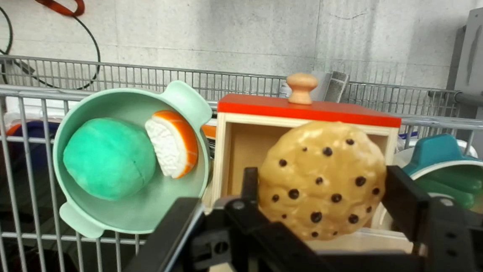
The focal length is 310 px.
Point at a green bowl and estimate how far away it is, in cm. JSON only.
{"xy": [136, 225], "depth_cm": 25.8}
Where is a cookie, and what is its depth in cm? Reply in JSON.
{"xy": [323, 185], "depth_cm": 15.4}
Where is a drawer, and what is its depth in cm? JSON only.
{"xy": [260, 106], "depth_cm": 18.6}
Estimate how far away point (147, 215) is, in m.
0.270
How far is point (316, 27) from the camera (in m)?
0.924
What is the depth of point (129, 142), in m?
0.233
